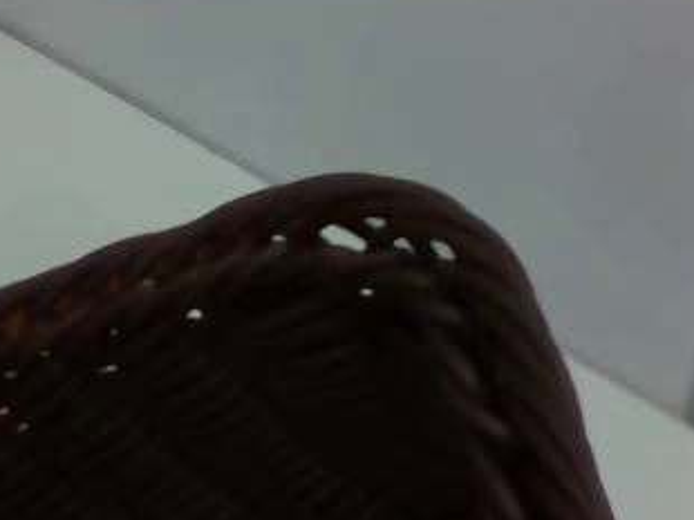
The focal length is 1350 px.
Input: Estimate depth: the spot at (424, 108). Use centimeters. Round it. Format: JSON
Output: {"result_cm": 45}
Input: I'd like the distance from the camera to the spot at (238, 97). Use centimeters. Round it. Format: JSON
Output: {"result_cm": 52}
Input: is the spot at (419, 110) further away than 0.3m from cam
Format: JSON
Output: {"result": true}
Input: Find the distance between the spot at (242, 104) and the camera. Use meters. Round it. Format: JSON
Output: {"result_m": 0.52}
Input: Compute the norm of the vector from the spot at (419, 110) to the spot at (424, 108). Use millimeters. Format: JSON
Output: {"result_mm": 3}
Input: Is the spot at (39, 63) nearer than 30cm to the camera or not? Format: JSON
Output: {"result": false}
